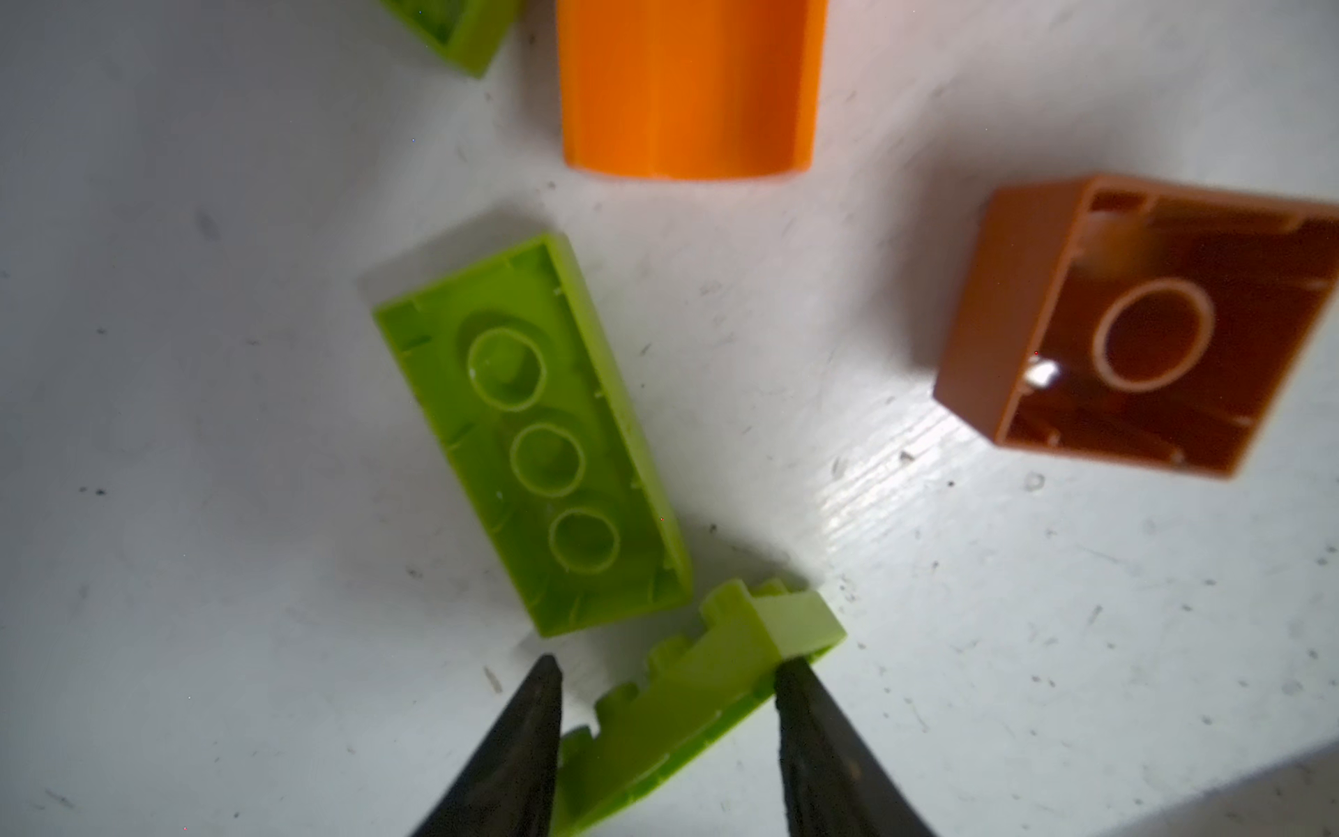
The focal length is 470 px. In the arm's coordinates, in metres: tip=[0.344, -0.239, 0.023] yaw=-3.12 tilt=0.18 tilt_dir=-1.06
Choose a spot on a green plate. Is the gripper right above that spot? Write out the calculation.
Green plate: pixel (696, 689)
Going straight down, the gripper lands at: (664, 680)
Offset right in the image ≈ 0.006 m
Offset up in the image ≈ 0.013 m
Image right, in the arm's axes = (cos(yaw), sin(yaw)) = (cos(-3.12), sin(-3.12)) = (-1.000, -0.022)
Image up, in the arm's axes = (-sin(yaw), cos(yaw)) = (0.022, -1.000)
Move = offset right · image right + offset up · image up = 0.006 · (-1.000, -0.022) + 0.013 · (0.022, -1.000) = (-0.006, -0.013) m
Target = tip + move = (0.344, -0.239) + (-0.006, -0.013) = (0.338, -0.252) m
Length of the move = √((-0.006)² + (-0.013)²) = 0.014 m
Lined up (within 0.02 m)? 0.014 < 0.02, so yes
